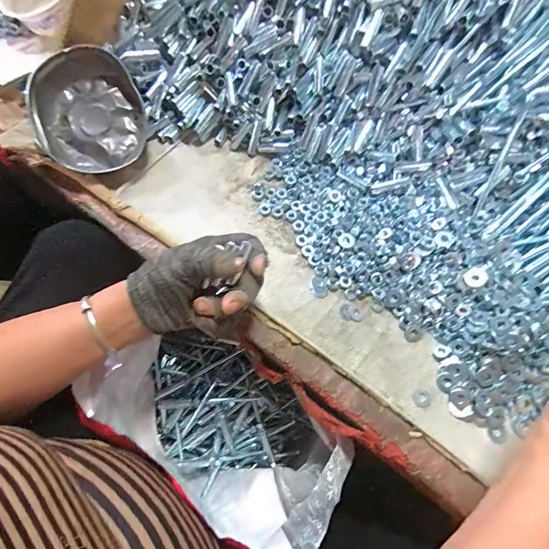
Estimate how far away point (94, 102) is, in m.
0.419
